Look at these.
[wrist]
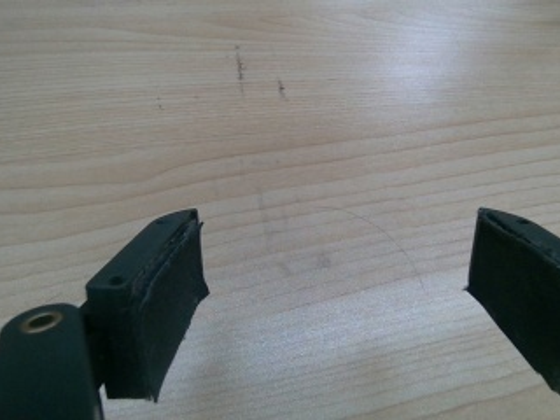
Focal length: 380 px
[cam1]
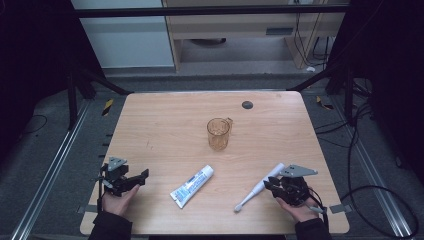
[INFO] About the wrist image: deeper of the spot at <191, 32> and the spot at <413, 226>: the spot at <191, 32>
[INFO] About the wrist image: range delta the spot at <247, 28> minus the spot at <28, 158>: 2.2 inches
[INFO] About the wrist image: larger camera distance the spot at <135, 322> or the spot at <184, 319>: the spot at <184, 319>
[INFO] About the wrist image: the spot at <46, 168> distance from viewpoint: 6.7 inches
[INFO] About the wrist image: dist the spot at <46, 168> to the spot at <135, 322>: 5.3 inches
